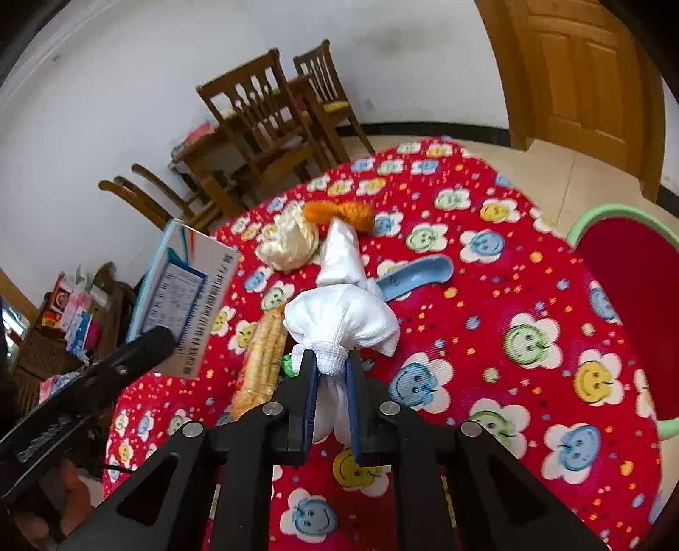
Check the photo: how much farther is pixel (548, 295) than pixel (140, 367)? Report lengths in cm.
around 2.6cm
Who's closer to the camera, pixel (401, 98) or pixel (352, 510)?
pixel (352, 510)
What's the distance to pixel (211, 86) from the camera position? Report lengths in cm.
around 70.6cm
